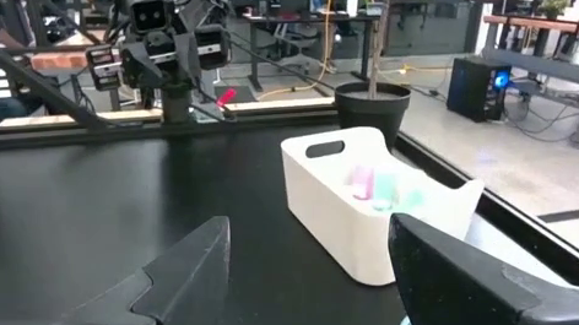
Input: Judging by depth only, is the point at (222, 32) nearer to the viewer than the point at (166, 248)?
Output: no
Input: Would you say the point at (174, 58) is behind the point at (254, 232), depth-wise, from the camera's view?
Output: yes
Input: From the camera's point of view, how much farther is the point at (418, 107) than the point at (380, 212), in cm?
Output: 328.5 centimetres
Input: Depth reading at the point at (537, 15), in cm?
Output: 305.9 centimetres
